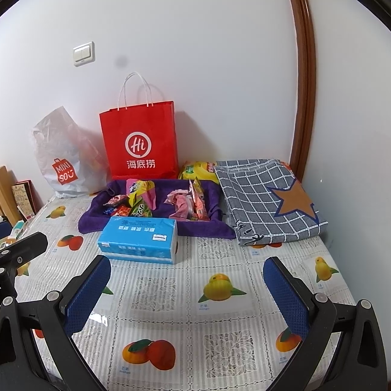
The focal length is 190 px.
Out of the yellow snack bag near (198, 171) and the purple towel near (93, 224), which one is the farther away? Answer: yellow snack bag
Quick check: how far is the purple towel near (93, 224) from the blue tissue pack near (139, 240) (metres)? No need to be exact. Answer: 0.18
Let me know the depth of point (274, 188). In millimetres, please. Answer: 546
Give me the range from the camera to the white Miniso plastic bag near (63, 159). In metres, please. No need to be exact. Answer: 0.48
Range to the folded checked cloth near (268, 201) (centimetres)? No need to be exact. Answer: 50
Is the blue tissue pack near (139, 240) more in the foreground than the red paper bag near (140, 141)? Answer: yes
